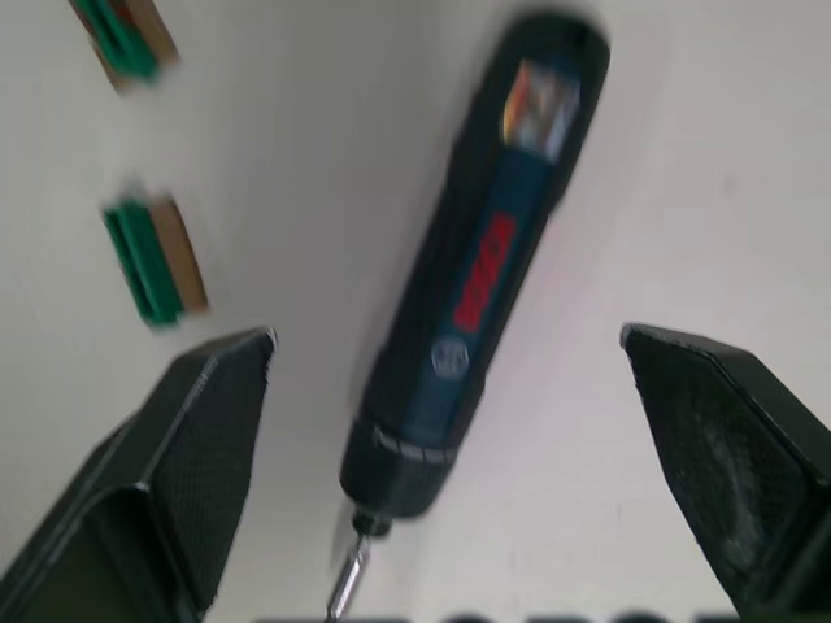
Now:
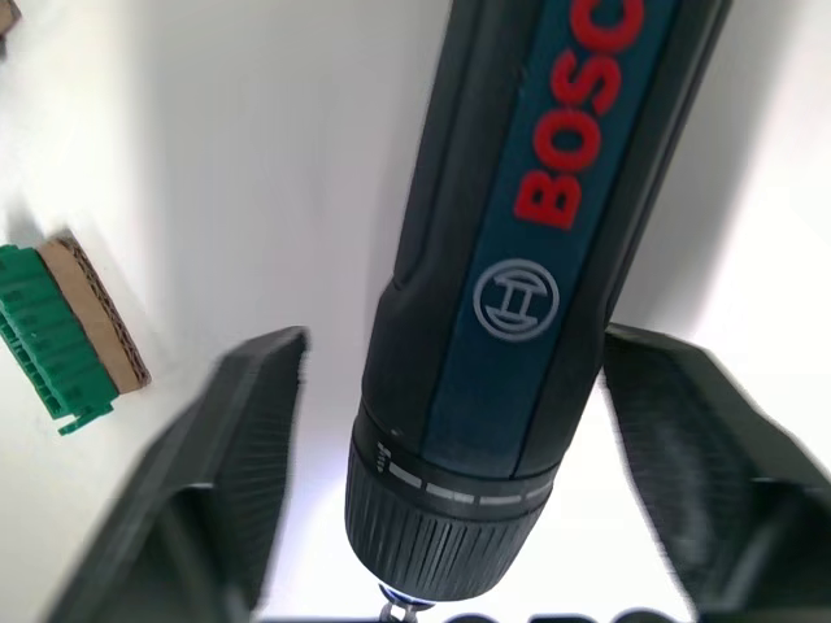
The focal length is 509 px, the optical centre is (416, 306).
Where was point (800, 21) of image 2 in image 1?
[624, 117]
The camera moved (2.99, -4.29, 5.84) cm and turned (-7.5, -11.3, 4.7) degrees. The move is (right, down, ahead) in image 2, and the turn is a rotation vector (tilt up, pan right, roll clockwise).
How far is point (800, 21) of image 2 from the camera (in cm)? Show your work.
Match in image 1: (624, 117)
Lens distortion: small
With the camera's turn undone = (624, 117) rotated by (7.5, 11.3, -4.7) degrees = (750, -15)
Shift in x = 750 - 800 = -50 px
Pixels from centre = 750 - 416 = 334 px
Depth = (focal length * move right - pixels from centre * move ahead) / shift = (509 * 2.99 - 334 * 5.84) / (-50) = (1521.91 - 1950.56) / (-50) = -428.65 / (-50) = 8.6 cm
